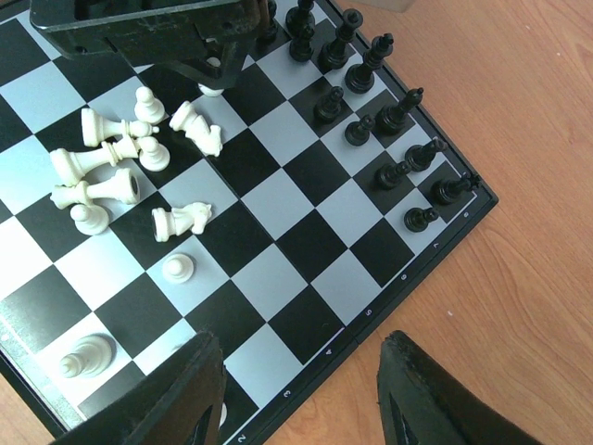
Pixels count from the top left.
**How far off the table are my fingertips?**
13 centimetres.

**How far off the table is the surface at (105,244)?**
2 centimetres.

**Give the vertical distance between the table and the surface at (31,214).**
2 centimetres.

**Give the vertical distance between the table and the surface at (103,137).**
3 centimetres.

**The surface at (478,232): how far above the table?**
0 centimetres.

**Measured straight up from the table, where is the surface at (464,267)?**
0 centimetres.

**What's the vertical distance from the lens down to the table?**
22 centimetres.

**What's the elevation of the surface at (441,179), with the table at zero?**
2 centimetres.

